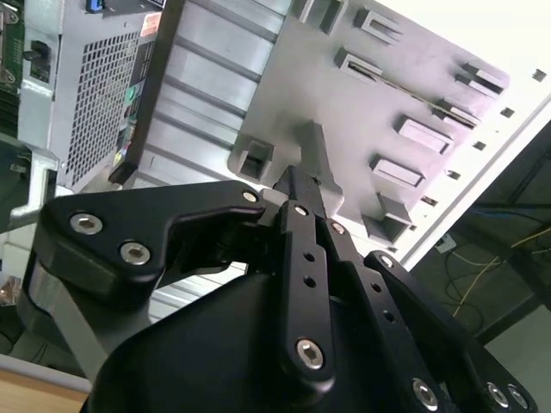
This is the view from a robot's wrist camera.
(1) Is the spot at pixel (180, 269) further away from the camera than the spot at pixel (169, 328)? Return JSON.
Solution: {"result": true}
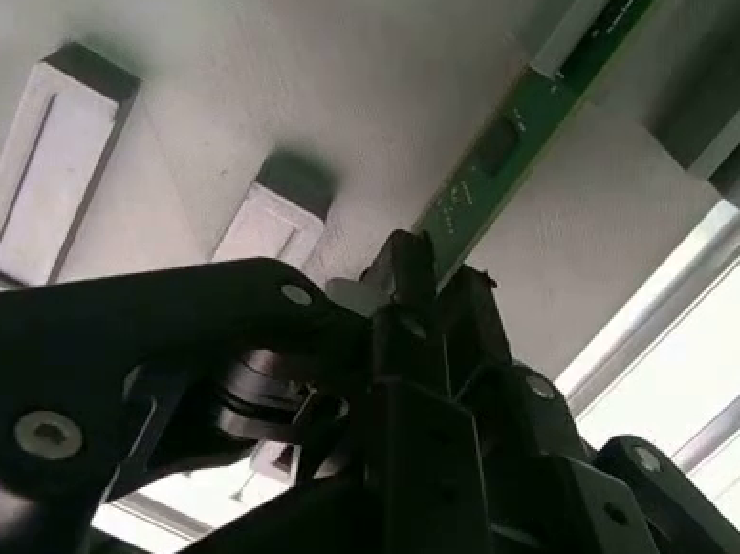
(2) Is the spot at pixel (654, 526) further away from the camera than the spot at pixel (400, 289)? Return JSON.
Solution: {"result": false}
